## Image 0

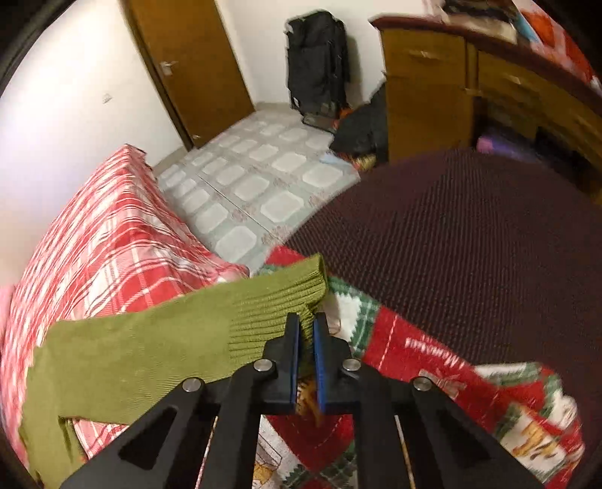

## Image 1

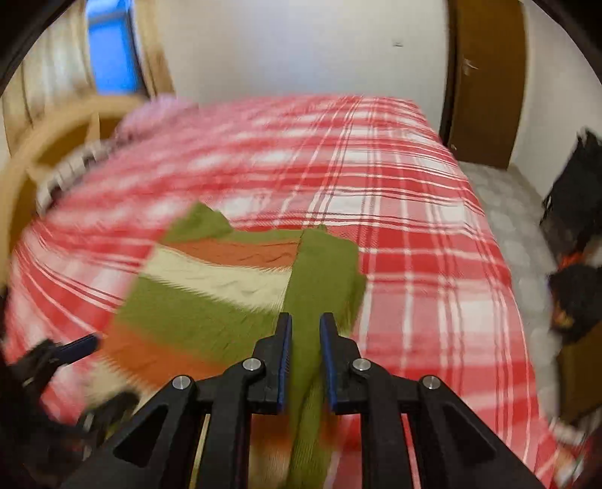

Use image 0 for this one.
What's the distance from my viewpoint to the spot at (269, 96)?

191.8 centimetres

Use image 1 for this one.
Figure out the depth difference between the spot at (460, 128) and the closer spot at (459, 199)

115.4 centimetres

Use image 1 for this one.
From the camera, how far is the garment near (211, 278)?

17.5 centimetres

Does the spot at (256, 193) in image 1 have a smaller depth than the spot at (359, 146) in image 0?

Yes

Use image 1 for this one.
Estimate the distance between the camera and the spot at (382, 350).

16.7 centimetres

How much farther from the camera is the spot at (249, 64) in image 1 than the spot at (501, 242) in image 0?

129.7 centimetres

